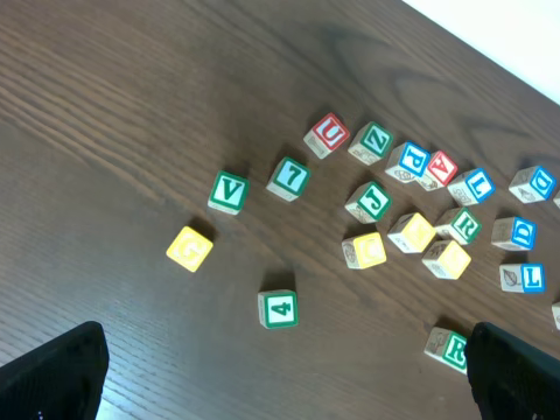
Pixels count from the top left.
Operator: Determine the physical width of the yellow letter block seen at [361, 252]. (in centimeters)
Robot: around 3.9 cm
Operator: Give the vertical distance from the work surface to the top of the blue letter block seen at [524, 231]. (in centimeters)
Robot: around 3.1 cm
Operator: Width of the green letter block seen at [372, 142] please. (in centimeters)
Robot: around 3.6 cm
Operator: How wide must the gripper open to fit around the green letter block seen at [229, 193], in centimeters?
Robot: around 3.2 cm
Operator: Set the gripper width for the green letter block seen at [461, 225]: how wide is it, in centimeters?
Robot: around 4.0 cm
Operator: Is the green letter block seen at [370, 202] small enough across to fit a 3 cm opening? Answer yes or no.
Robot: no
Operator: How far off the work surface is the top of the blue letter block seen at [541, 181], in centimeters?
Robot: around 3.1 cm
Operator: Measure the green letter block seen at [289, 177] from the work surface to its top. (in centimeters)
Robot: around 3.1 cm
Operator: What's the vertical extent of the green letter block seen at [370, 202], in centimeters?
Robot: around 3.1 cm
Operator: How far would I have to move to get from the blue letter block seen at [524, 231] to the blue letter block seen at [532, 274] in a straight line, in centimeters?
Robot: around 4.8 cm
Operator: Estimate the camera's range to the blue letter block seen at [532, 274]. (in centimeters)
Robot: around 41.5 cm
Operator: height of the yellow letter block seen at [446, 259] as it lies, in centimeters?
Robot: around 3.1 cm
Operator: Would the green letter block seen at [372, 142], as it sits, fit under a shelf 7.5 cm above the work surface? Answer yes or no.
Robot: yes
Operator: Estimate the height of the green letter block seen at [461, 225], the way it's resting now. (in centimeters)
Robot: around 3.1 cm
